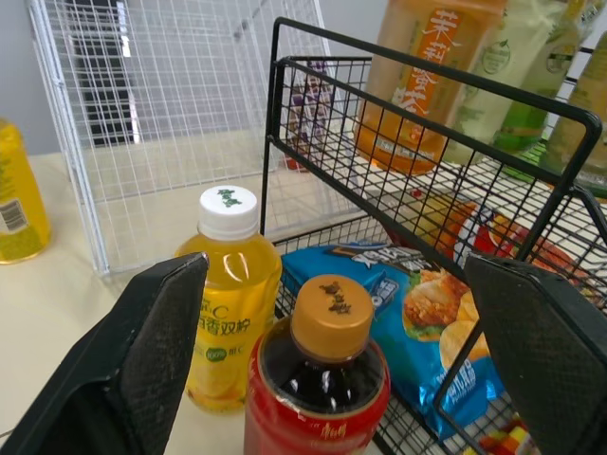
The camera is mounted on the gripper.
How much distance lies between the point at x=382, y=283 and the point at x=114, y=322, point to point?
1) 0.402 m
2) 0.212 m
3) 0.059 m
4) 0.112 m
2
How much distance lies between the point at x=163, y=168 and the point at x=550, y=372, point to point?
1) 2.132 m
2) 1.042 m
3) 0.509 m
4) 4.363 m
3
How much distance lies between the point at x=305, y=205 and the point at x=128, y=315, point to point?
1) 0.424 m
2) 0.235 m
1
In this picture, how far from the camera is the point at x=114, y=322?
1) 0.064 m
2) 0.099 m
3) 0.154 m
1
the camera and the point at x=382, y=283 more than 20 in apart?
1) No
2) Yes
1
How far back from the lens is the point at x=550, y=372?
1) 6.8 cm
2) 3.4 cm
1
